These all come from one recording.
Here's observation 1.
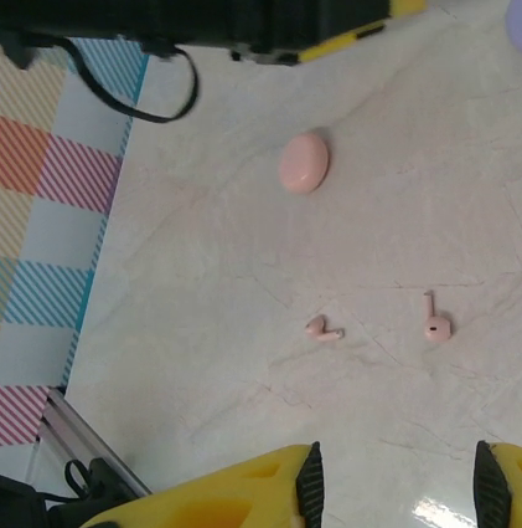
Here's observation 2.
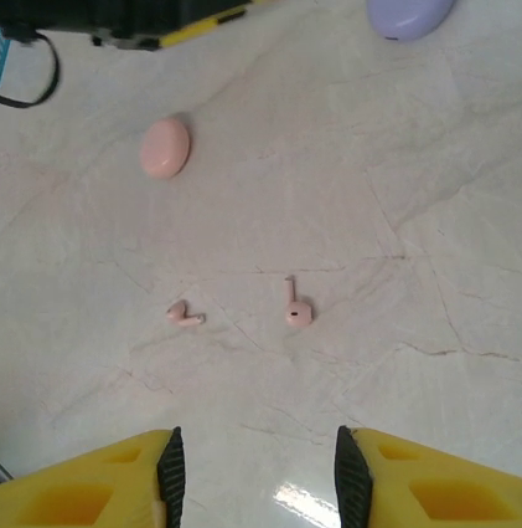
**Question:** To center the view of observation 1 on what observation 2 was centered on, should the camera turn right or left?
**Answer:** right

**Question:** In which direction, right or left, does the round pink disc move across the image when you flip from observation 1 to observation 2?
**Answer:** left

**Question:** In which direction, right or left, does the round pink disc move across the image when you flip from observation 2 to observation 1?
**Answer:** right

